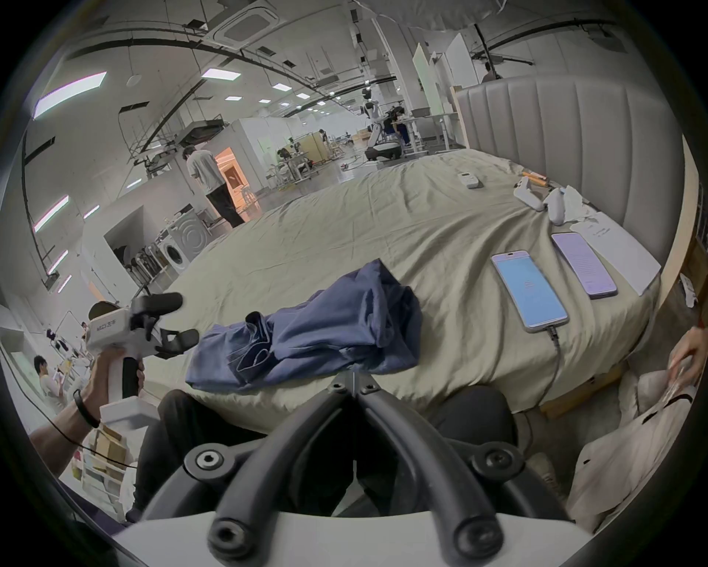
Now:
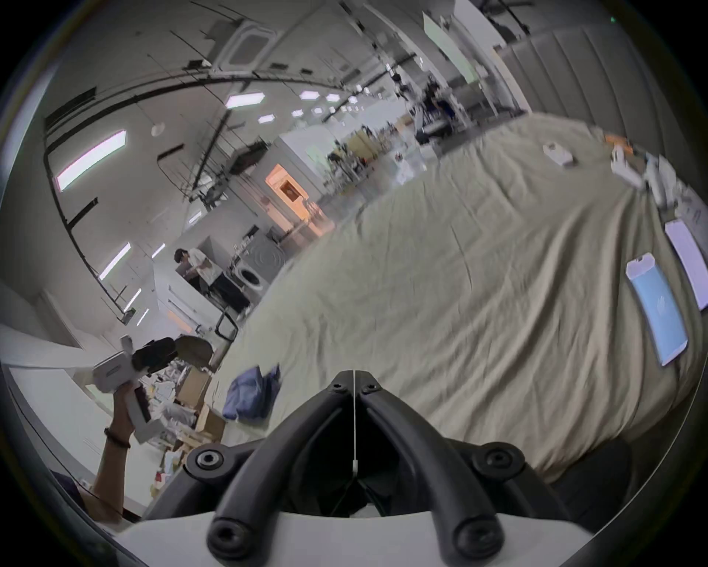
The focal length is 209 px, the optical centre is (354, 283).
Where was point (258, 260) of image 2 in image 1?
[185, 238]
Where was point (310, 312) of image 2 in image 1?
[221, 281]
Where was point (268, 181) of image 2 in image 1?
[214, 162]
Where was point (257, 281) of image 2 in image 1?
[179, 260]
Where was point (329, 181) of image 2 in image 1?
[272, 175]
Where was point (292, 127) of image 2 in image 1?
[255, 114]
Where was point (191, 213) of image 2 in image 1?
[132, 177]
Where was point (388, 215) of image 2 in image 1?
[308, 209]
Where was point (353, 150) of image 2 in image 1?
[304, 151]
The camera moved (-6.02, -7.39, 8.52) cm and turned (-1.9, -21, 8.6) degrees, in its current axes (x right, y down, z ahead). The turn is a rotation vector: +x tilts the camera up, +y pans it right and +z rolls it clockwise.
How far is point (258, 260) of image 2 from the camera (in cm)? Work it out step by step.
In image 1: (185, 238)
Lens distortion: too large to triangulate
Depth ≈ 278.1 cm
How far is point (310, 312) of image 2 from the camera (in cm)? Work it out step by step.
In image 1: (221, 281)
Lens distortion: too large to triangulate
Depth ≈ 67.9 cm
